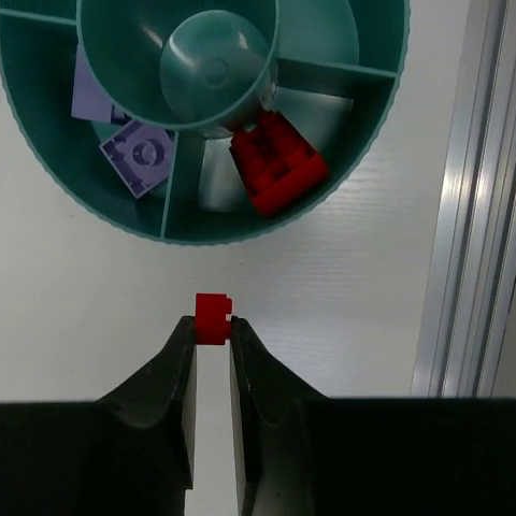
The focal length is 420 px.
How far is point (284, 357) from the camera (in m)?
0.278
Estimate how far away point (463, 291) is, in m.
0.259
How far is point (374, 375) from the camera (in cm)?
27.6
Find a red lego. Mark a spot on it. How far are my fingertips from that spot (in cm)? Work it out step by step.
Where the fingertips would meet: pixel (213, 324), depth ≈ 14.9 cm
Red lego: pixel (280, 166), depth ≈ 17.3 cm
Ahead = object depth - fingertip depth = 17.3 - 14.9 = 2.4 cm
Right of the fingertips ≈ 2.7 cm
Down from the fingertips ≈ -6.1 cm
Distance = √(ahead² + right² + down²) = √(2.4² + 2.7² + (-6.1)²) = 7.1 cm
